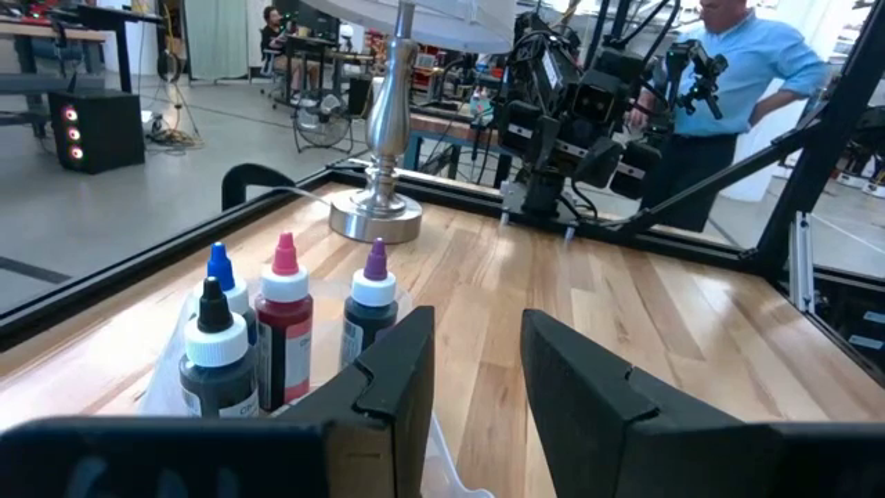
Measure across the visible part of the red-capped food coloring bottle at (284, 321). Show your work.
Actual size ≈ 3.0 cm
Endpoints: (259, 322), (312, 320)
Size in the image = √((312 - 259)² + (322 - 320)²) = 53 px
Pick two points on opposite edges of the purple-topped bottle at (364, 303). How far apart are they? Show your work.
Actual size ≈ 3.2 cm
Endpoints: (346, 302), (397, 306)
Size in the image = √((397 - 346)² + (306 - 302)²) = 51 px
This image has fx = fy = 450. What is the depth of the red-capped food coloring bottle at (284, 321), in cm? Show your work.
Distance from the camera = focal length × actual size / size in the image = 450 × 3.0 / 53 = 25.5 cm
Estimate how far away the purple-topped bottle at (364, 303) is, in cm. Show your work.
Distance from the camera = focal length × actual size / size in the image = 450 × 3.2 / 51 = 28.2 cm
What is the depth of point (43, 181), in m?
2.79
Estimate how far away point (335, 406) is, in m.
0.06
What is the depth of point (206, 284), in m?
0.21
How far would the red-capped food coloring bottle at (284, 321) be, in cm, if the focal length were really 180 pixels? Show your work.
Distance from the camera = focal length × actual size / size in the image = 180 × 3.0 / 53 = 10.2 cm
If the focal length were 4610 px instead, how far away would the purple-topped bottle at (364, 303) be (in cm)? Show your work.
Distance from the camera = focal length × actual size / size in the image = 4610 × 3.2 / 51 = 289.3 cm
